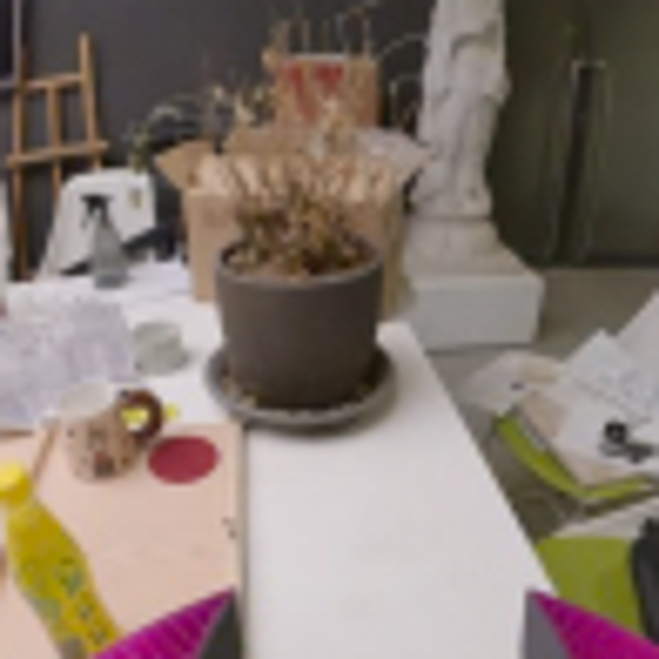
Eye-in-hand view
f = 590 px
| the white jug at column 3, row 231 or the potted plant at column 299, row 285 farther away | The white jug. |
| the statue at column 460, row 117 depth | 2.323 m. |
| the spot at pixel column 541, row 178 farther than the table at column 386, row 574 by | 2.701 m. |
